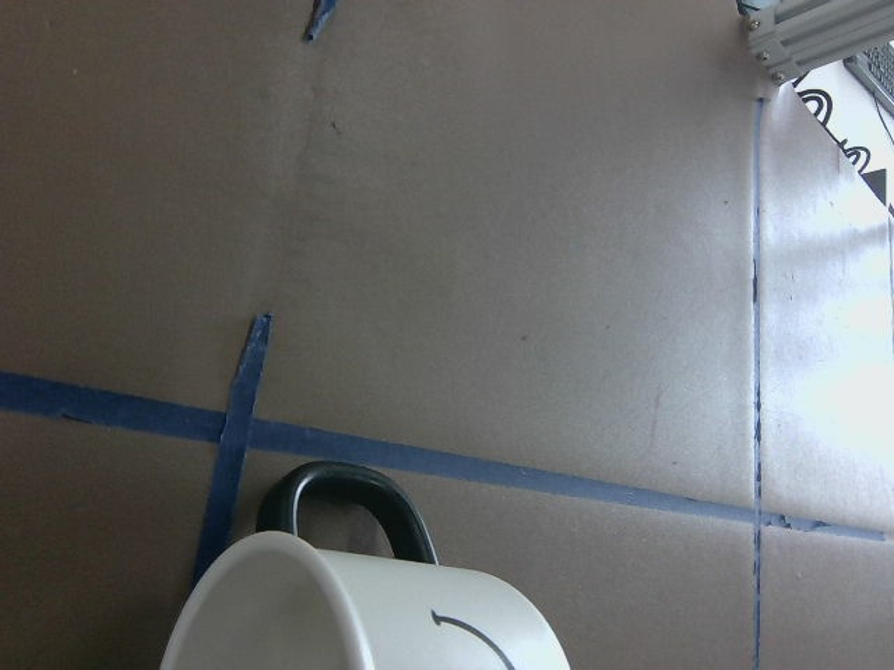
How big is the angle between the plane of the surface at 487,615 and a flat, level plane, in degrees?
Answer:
53
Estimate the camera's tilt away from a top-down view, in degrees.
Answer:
43
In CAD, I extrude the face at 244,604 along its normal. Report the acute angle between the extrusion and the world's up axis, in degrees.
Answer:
49
